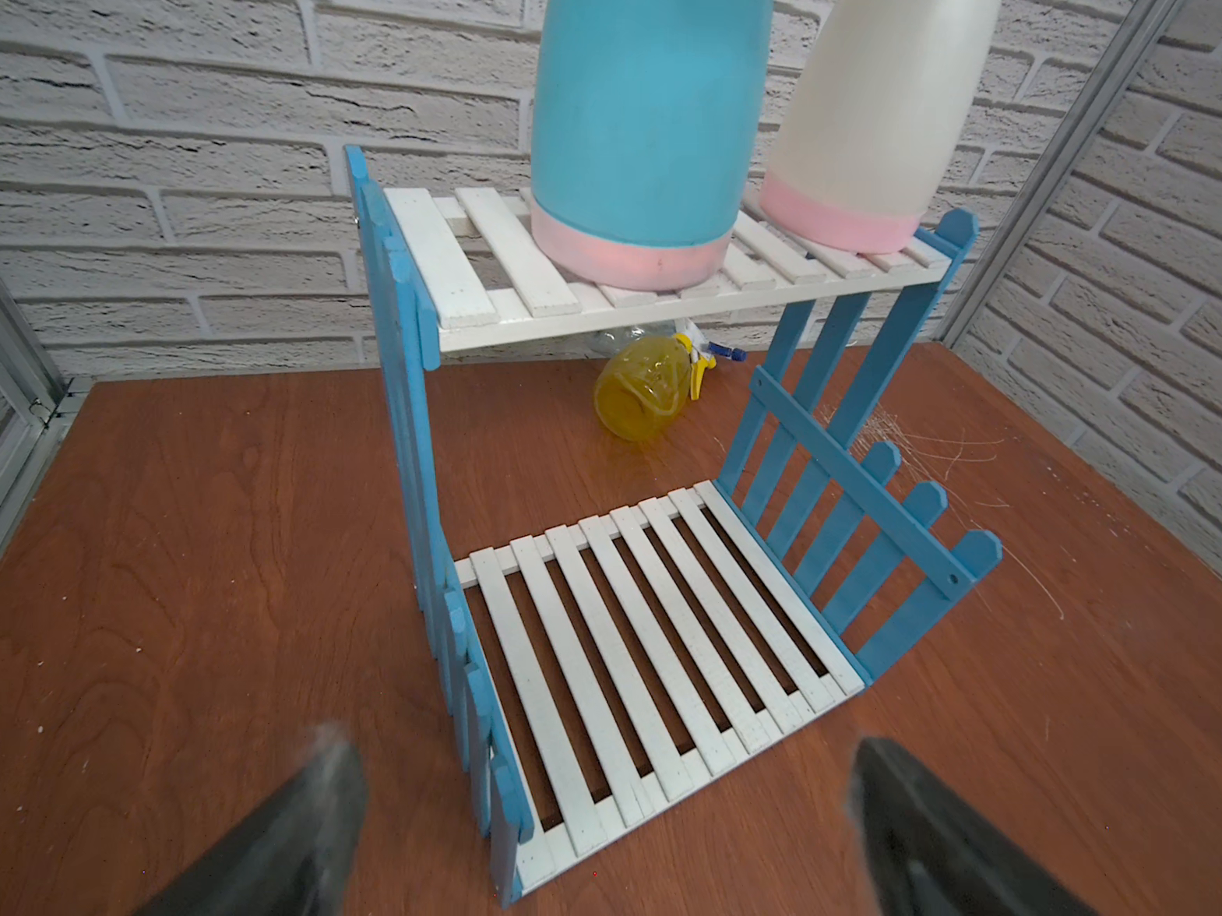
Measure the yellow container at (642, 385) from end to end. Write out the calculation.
Actual size: about 12.1 cm
Edges: (605, 426), (686, 345)
Size in the image = sqrt((686 - 605)^2 + (426 - 345)^2) = 115 px
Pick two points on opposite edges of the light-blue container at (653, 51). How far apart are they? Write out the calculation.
Actual size: about 7.7 cm
Edges: (534, 119), (754, 140)
Size in the image = sqrt((754 - 534)^2 + (140 - 119)^2) = 221 px
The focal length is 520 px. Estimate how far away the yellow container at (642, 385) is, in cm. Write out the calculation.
Depth = focal length * actual size / size in the image = 520 * 12.1 / 115 = 54.7 cm
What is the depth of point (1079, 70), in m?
0.66
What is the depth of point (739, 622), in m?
0.43
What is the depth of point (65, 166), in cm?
42.6
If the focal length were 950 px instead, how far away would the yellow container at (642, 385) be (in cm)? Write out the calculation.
Depth = focal length * actual size / size in the image = 950 * 12.1 / 115 = 100.0 cm
